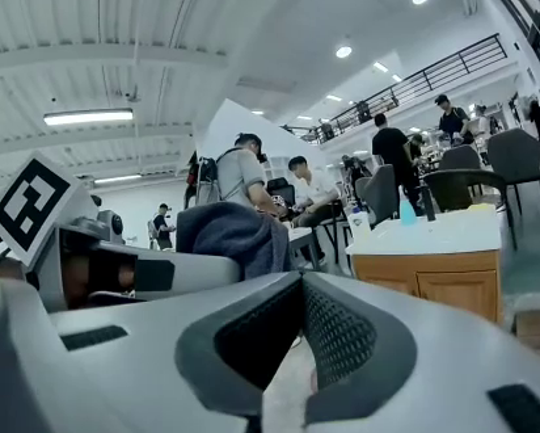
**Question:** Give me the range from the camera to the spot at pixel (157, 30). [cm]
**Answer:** 130.9 cm.

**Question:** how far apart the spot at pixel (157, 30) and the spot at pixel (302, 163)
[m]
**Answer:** My estimate is 2.051 m.

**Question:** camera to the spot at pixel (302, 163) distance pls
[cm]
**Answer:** Around 213.0 cm.

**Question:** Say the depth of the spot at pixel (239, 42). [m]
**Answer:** Somewhere near 1.616 m.

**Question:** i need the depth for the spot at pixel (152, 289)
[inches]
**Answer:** The depth is 4.6 in.

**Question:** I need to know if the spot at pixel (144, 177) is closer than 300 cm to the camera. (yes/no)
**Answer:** no

